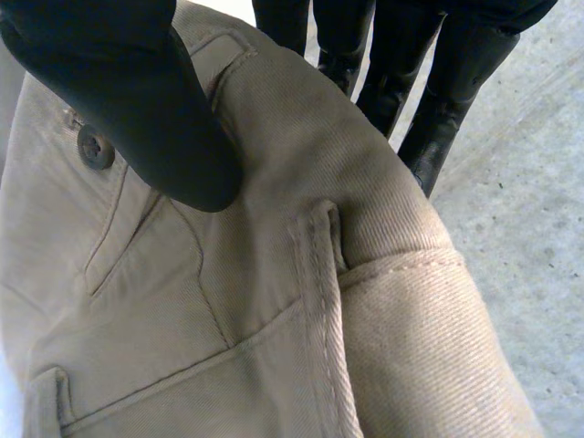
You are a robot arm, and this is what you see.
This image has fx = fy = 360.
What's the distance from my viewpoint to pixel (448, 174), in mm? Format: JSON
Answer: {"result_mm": 657}
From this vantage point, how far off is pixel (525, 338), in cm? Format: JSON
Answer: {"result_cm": 56.4}
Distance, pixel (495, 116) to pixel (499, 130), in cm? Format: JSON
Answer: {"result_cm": 2.8}
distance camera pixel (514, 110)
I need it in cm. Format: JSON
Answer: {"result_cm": 61.3}
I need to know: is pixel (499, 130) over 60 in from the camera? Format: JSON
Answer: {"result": false}
